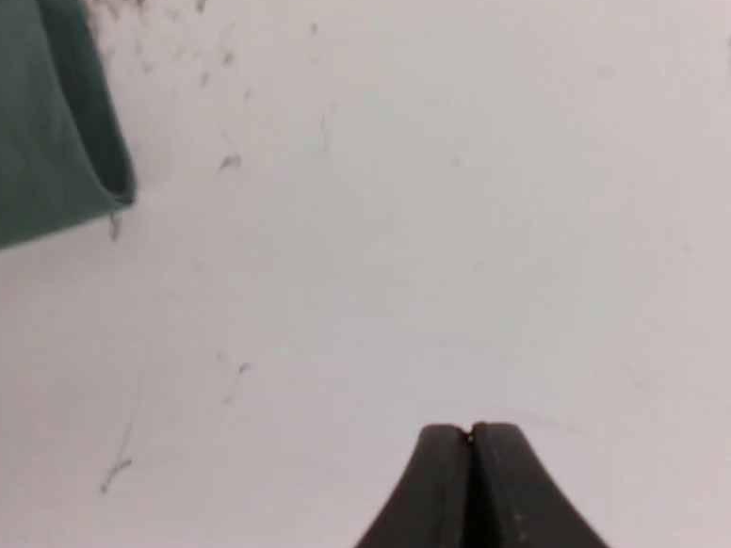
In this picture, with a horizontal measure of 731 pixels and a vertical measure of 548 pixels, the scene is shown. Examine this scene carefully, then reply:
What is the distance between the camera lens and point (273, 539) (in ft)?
0.983

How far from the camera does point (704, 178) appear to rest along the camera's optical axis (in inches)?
9.76

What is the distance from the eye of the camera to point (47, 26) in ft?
0.939

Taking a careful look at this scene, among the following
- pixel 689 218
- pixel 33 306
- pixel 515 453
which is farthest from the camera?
pixel 33 306

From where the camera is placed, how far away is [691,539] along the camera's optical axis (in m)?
0.264

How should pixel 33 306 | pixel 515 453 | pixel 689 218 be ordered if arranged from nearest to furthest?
pixel 515 453, pixel 689 218, pixel 33 306

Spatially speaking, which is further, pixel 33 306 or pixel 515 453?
pixel 33 306

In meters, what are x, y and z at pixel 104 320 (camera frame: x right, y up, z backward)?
(-0.089, -0.016, -0.302)

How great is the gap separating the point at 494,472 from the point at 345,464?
0.197 metres

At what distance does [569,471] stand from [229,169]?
0.147 m

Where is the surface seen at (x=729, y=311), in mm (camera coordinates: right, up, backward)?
(111, -11, -252)

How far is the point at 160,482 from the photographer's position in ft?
1.008

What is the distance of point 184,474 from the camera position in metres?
0.304

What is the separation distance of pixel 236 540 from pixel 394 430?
70 mm

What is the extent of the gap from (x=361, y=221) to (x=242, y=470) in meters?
0.096

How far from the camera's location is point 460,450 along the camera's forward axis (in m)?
0.105

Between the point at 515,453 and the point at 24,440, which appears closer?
the point at 515,453

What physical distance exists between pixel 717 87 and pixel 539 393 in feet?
0.354

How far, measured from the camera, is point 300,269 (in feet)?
0.926

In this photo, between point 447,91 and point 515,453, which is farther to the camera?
point 447,91

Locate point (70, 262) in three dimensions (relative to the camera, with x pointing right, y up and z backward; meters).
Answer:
(-0.100, 0.004, -0.301)

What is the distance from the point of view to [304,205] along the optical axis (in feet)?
0.913
